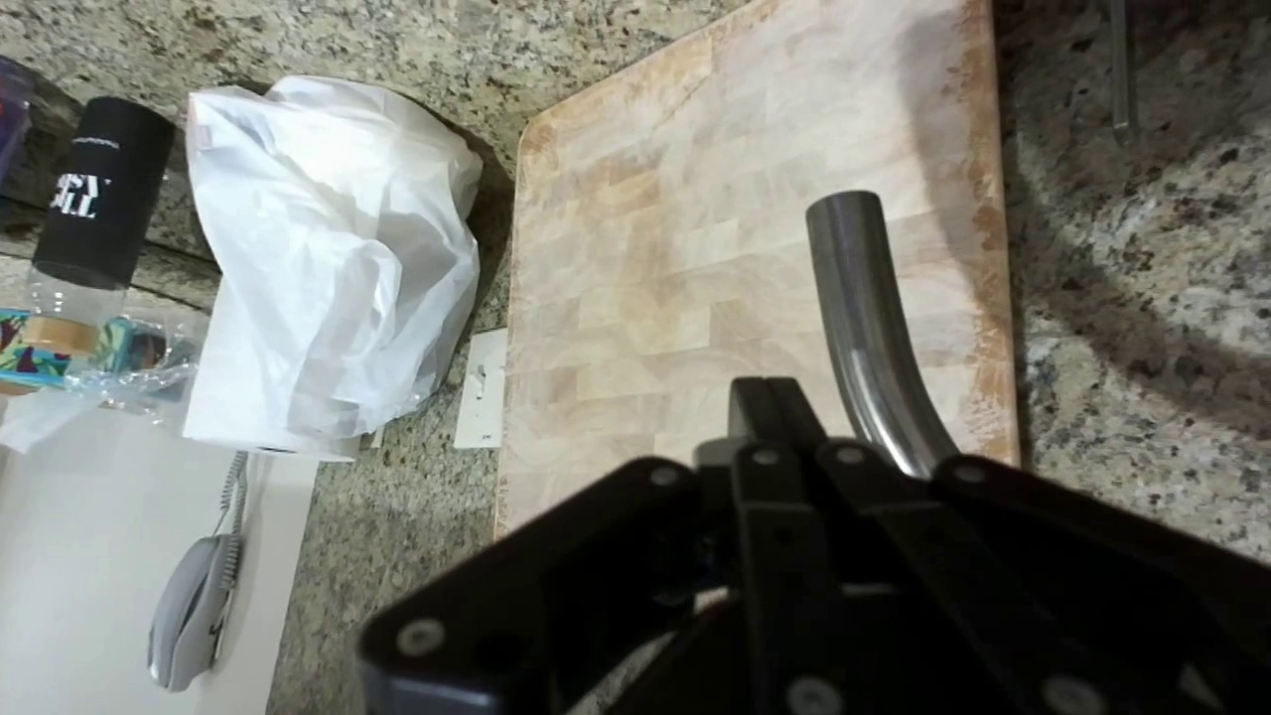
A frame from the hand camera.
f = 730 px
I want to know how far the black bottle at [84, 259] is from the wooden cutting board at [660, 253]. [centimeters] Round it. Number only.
51
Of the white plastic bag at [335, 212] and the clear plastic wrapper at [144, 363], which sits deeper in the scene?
clear plastic wrapper
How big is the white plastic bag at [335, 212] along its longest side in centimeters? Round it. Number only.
32
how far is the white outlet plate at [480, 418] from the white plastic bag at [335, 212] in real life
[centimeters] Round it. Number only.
22
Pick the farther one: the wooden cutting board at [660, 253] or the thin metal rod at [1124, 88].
wooden cutting board
